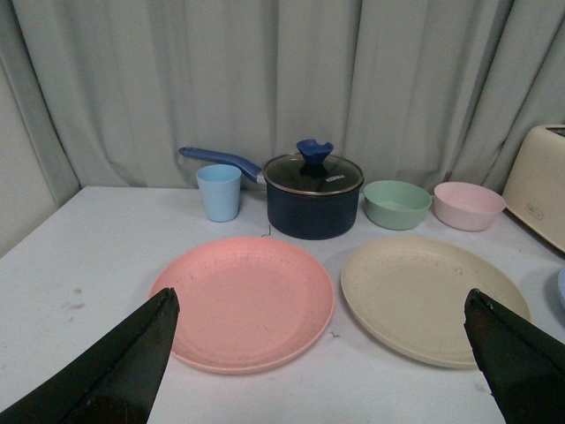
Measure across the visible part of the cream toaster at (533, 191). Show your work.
Physical span ~ 17.8 cm
Edges: (533, 128), (533, 230)
Apparent span = 230 - 128 = 102 px
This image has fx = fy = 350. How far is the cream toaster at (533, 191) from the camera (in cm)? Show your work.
Depth = focal length * physical span / apparent span = 350 * 17.8 / 102 = 61.1 cm
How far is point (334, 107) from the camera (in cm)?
61.3
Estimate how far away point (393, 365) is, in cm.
37.9
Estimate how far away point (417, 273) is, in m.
0.503
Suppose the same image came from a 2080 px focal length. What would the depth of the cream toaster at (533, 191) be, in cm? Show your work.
Depth = focal length * physical span / apparent span = 2080 * 17.8 / 102 = 363.0 cm
